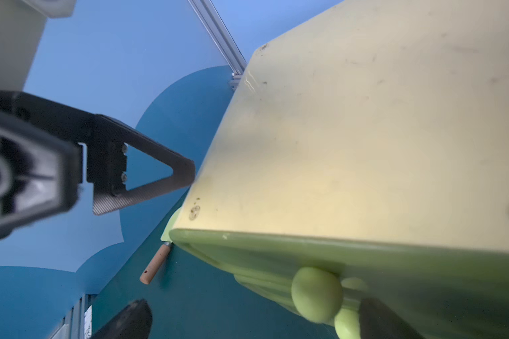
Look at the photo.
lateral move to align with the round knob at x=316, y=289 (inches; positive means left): -1.2
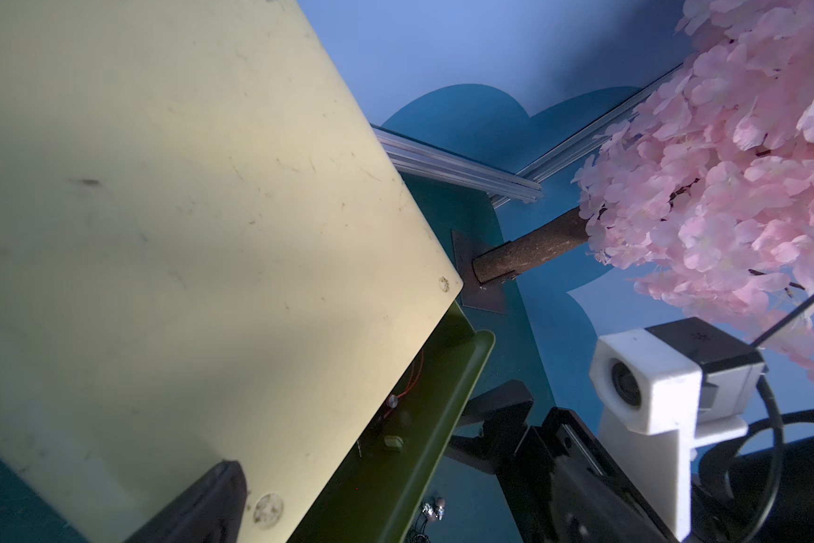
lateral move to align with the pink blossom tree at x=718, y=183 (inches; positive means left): -12.2
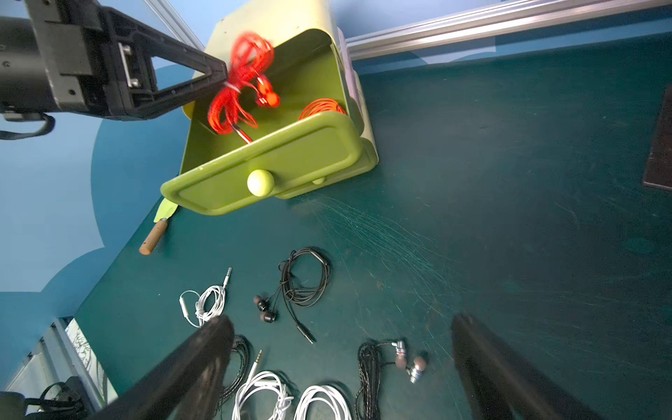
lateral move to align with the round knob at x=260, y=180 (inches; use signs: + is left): +2.8
